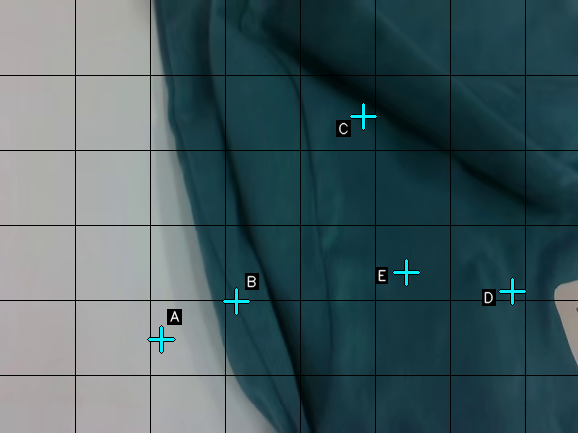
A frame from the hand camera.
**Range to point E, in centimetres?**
22.6 centimeters

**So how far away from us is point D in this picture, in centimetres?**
24.4 centimeters

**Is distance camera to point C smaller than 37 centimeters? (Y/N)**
Y

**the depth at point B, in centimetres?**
19.6 centimeters

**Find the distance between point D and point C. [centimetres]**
10.1 centimeters

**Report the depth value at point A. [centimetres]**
18.7 centimeters

